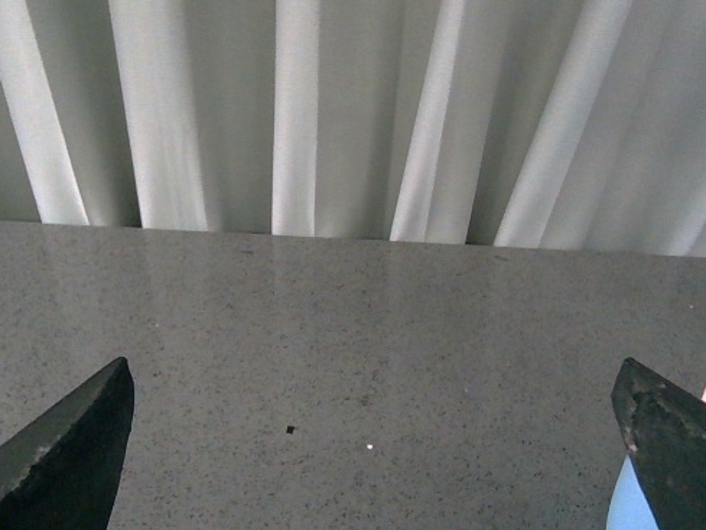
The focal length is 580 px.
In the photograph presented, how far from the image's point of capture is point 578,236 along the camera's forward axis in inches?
26.01

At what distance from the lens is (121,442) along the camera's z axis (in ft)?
0.303

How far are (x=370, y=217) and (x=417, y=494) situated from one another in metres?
0.354

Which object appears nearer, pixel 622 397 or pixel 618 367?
pixel 622 397

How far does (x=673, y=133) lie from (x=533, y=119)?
0.471 feet

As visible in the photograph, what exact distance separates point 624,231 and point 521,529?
0.423 metres

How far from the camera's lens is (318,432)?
16.43 inches

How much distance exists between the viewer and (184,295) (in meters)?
0.544

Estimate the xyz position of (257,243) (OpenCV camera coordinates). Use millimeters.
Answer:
(-106, -24, 633)

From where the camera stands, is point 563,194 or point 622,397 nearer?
point 622,397

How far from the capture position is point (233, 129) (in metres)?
0.605

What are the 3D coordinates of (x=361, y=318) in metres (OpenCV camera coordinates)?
(0.007, 0.049, 0.534)

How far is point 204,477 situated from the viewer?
378 millimetres

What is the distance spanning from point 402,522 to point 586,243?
1.418 ft

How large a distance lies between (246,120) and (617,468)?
460mm

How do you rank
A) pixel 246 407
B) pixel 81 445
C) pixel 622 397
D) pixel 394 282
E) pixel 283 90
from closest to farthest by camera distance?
pixel 81 445 < pixel 622 397 < pixel 246 407 < pixel 283 90 < pixel 394 282

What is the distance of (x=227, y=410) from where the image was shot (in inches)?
16.82

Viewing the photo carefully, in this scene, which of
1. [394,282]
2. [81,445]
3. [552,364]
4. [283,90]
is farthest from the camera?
[394,282]

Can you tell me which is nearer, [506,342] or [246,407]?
[246,407]

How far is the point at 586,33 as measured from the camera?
20.25 inches

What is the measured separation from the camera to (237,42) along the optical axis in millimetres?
554

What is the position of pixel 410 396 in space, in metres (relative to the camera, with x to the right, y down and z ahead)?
(0.045, 0.103, 0.455)

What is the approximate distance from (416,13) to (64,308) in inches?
16.97
